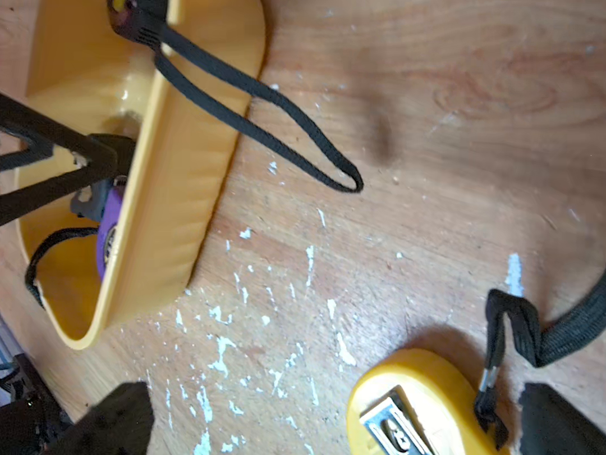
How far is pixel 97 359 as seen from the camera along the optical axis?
399mm

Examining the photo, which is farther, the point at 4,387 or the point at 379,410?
the point at 4,387

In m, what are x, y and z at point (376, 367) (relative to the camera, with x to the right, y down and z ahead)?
(0.032, 0.054, 0.162)

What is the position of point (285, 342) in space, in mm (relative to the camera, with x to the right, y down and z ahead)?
(-9, 61, 226)

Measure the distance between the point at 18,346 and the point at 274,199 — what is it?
53.7cm

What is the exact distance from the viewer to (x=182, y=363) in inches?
11.78

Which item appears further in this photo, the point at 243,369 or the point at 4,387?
the point at 4,387

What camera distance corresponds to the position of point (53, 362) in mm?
482

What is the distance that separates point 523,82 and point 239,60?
0.457 ft

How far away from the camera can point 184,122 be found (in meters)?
0.193

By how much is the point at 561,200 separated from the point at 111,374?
1.283ft

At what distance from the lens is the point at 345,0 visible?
177mm

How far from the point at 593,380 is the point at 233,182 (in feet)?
0.664

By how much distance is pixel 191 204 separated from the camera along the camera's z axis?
0.764 feet

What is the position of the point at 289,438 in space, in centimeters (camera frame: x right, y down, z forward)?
(-0.6, 11.2, 23.0)

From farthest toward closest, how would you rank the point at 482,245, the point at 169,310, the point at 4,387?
1. the point at 4,387
2. the point at 169,310
3. the point at 482,245

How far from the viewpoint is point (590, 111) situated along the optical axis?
117 mm

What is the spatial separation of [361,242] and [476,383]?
75mm

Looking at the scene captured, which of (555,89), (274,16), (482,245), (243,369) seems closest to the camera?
(555,89)

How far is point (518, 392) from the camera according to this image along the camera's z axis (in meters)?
0.144

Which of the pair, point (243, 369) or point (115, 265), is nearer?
point (115, 265)

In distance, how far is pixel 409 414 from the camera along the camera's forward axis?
5.92 inches
